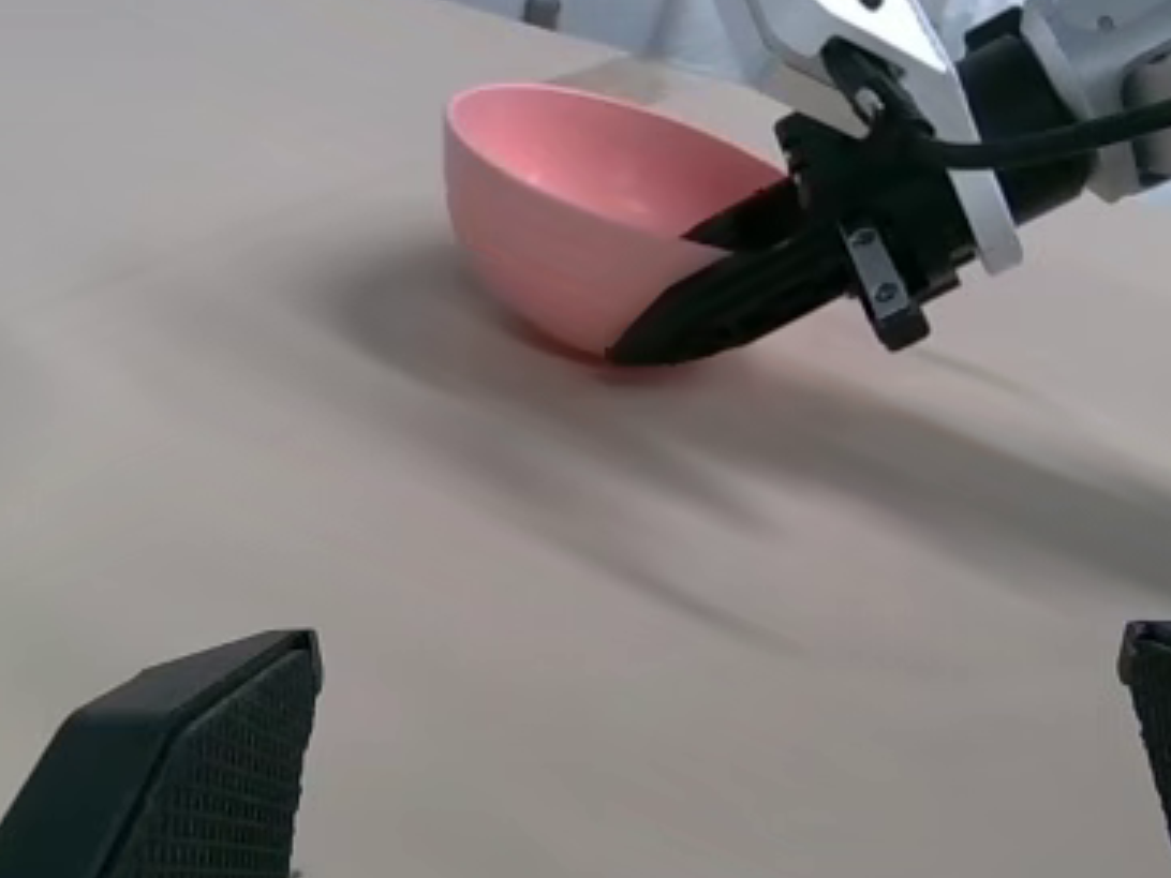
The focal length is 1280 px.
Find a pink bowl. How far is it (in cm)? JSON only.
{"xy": [596, 233], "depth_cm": 37.9}
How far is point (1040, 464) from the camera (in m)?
0.42
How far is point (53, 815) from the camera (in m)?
0.07
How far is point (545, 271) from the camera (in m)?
0.40
